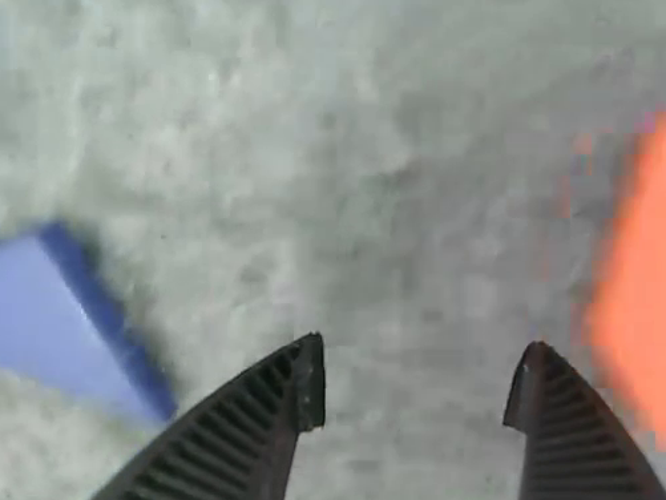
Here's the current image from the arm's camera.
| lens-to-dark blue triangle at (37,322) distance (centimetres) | 12.3 |
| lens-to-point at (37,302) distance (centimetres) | 12.2 |
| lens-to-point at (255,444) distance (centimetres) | 9.6 |
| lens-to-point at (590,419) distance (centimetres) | 9.7 |
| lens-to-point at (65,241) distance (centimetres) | 12.3 |
